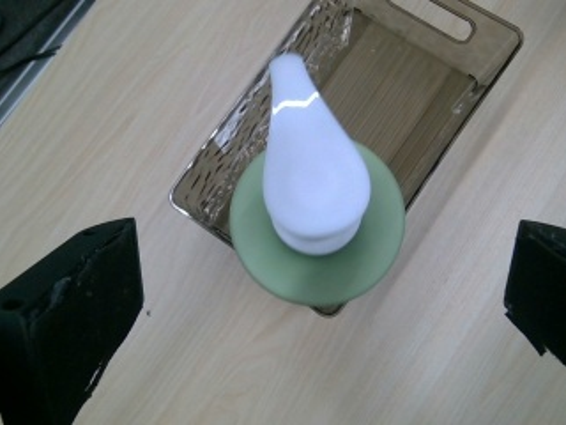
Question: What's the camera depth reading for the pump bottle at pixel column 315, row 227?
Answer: The range from the camera to the pump bottle at pixel column 315, row 227 is 4.9 in.

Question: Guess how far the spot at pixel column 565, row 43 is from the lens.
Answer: The spot at pixel column 565, row 43 sits 14.2 in from the camera.

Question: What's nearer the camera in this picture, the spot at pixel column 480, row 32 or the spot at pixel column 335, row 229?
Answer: In the depth comparison of the spot at pixel column 480, row 32 and the spot at pixel column 335, row 229, the closer one is the spot at pixel column 335, row 229.

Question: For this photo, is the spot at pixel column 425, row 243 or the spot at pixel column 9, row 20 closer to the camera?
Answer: Between the spot at pixel column 425, row 243 and the spot at pixel column 9, row 20, the one that comes first in depth is the spot at pixel column 425, row 243.

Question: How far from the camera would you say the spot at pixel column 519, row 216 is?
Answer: The camera sees the spot at pixel column 519, row 216 at a depth of 13.4 in.

